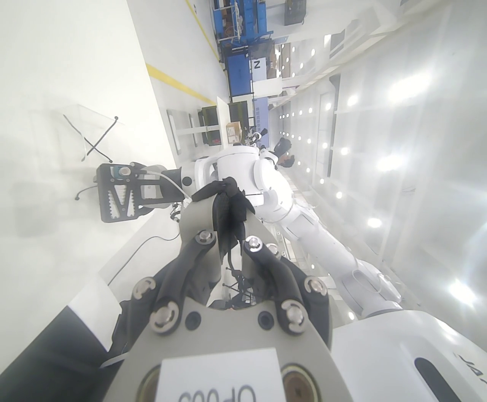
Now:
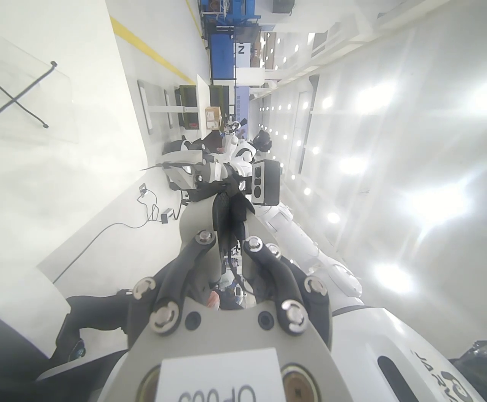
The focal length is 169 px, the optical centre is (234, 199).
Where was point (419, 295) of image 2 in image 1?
out of view
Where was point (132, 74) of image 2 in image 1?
[162, 106]
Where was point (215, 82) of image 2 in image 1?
[234, 99]
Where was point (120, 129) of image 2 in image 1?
[158, 154]
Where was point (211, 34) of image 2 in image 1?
[228, 56]
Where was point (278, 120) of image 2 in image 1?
[300, 125]
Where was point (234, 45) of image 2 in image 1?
[250, 61]
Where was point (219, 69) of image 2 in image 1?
[237, 86]
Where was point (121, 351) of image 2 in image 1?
hidden
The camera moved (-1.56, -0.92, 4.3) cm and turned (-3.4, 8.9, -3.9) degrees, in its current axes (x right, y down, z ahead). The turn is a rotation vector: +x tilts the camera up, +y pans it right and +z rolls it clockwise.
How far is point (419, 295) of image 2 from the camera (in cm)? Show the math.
Match in image 1: out of view, so can't triangulate
Depth by eye: about 332.1 cm
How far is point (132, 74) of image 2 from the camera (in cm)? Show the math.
Match in image 1: (162, 106)
Lens distortion: small
Without the rotation = (162, 106) rotated by (3.4, -8.9, 3.9) degrees = (133, 78)
Parallax in y = 78 - 74 = 4 px, too small to triangulate
Depth by eye: about 158.9 cm
